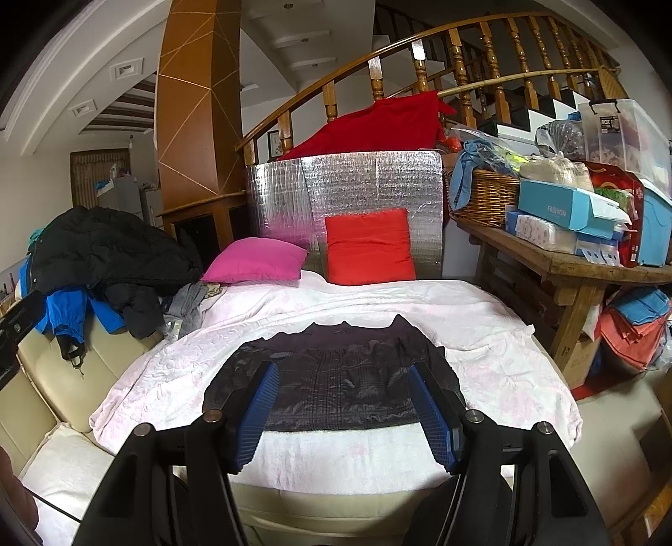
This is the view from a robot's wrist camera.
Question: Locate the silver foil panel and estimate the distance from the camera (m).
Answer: column 345, row 189, 1.231 m

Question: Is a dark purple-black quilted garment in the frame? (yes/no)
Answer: yes

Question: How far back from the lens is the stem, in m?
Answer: not in view

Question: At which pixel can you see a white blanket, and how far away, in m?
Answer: column 336, row 302, 0.933 m

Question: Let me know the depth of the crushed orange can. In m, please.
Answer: not in frame

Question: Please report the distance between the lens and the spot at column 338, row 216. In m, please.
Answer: 1.281 m

